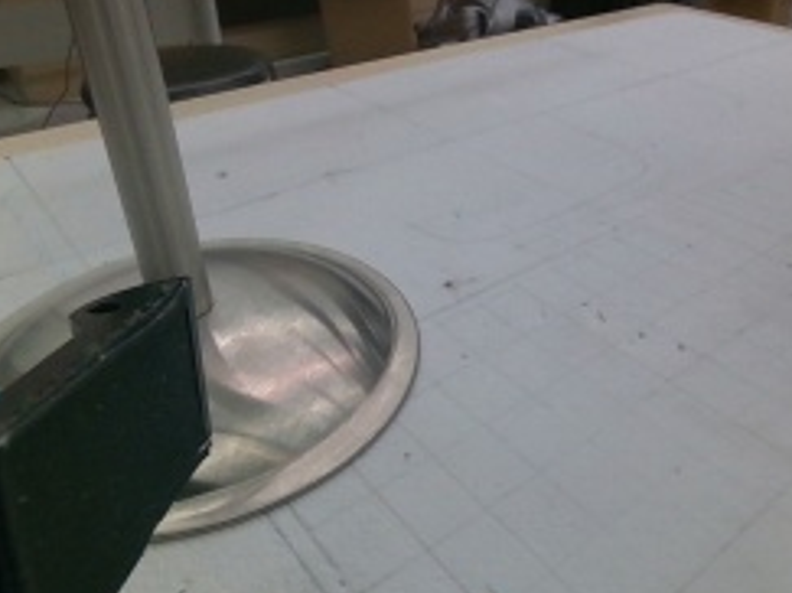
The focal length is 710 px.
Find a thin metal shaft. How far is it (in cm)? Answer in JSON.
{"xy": [102, 17], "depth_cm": 17.4}
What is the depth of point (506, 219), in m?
0.326
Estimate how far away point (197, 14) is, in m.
1.848
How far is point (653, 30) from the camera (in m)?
0.637
